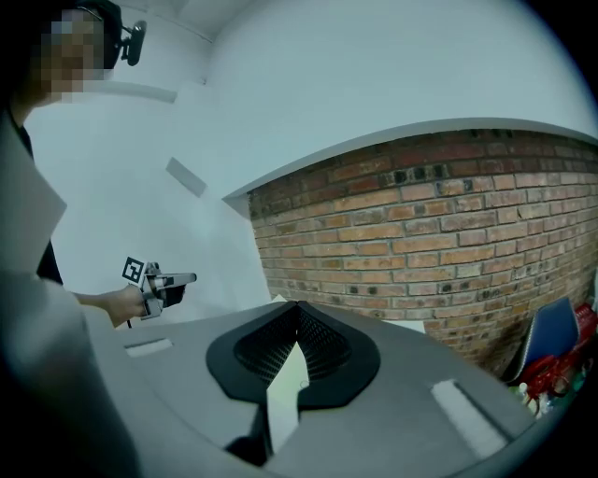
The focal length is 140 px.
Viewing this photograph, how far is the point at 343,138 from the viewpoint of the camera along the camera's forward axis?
32.3cm

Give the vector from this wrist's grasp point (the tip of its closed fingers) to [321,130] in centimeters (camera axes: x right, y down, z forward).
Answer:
(7.0, -34.8, 23.7)

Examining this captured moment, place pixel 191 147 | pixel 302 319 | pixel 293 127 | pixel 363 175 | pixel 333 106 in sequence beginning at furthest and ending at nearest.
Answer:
pixel 191 147, pixel 363 175, pixel 293 127, pixel 333 106, pixel 302 319

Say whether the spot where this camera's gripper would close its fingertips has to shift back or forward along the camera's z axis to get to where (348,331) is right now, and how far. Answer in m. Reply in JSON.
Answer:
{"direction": "back", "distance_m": 0.044}

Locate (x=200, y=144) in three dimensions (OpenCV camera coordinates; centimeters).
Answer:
(-50.5, -45.8, 55.4)

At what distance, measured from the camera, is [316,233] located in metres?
0.590

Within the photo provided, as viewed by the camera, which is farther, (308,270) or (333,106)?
(308,270)

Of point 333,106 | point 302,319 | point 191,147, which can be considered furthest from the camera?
point 191,147

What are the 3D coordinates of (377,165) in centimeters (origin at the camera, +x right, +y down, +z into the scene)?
(26.5, -23.5, 41.9)

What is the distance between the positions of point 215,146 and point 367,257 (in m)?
0.861

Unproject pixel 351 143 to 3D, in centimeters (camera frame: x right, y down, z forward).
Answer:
(14.6, -25.6, 34.3)

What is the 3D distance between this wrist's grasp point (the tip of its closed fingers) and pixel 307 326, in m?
0.026

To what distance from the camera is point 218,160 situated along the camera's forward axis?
1.940 ft

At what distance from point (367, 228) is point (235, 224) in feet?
2.078

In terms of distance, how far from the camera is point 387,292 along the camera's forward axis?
477 mm

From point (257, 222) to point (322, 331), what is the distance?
2.414 ft

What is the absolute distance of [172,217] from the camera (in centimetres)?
53.8

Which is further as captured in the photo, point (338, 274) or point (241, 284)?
point (241, 284)

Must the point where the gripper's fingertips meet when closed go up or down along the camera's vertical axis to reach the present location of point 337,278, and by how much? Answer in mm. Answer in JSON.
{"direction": "down", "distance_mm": 138}

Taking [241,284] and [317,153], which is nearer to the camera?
[317,153]

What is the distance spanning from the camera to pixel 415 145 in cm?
33.7

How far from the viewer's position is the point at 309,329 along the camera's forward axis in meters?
0.085

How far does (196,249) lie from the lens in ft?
2.001

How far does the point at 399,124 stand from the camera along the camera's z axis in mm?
246

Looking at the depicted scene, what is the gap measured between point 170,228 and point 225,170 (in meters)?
0.383

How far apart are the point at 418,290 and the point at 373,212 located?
34.6 centimetres

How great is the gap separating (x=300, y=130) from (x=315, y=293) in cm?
67.0
